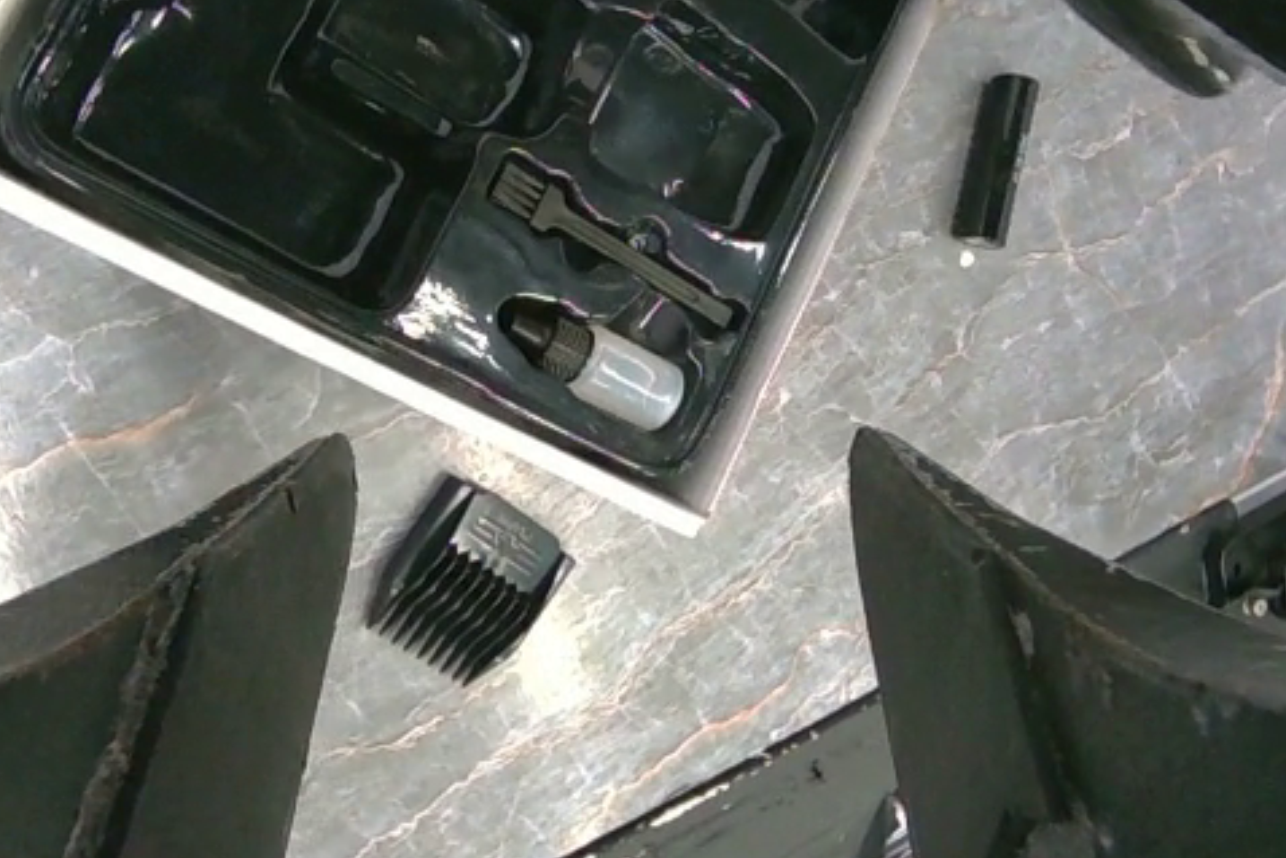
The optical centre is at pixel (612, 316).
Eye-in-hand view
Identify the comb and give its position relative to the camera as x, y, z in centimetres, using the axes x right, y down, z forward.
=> (-4.3, 7.8, 31.6)
